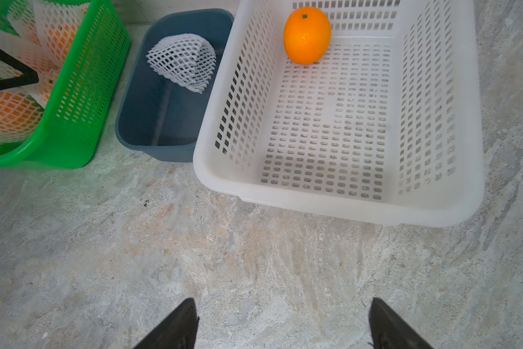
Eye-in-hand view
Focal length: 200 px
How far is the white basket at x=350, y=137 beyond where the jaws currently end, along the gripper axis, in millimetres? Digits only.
242
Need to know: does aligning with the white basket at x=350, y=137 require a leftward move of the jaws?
nope
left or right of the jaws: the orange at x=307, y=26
right
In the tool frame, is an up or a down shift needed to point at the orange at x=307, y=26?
up
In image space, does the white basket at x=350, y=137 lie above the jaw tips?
yep
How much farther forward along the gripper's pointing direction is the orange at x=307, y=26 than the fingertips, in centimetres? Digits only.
31.2
